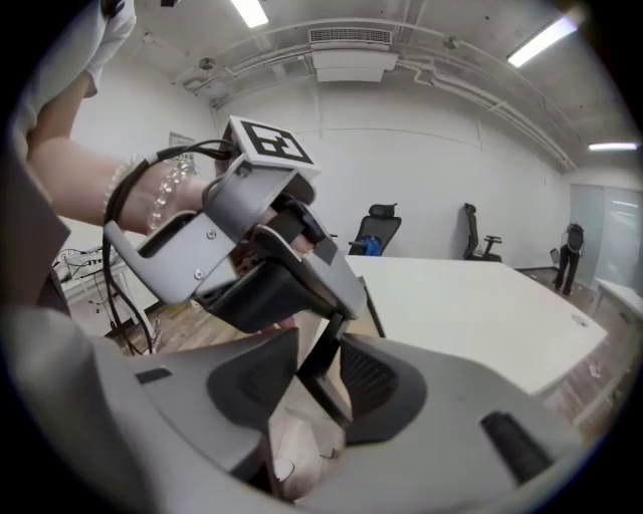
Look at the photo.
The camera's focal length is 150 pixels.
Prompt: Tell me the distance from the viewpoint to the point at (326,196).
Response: 2026 millimeters.

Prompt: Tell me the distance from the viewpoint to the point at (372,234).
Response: 1559 millimeters.

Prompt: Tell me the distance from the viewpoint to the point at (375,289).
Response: 377 millimeters.

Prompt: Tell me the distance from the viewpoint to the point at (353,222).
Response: 2067 millimeters.

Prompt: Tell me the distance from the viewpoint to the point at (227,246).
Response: 101 millimeters.

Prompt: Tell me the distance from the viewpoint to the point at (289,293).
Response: 130 millimeters.

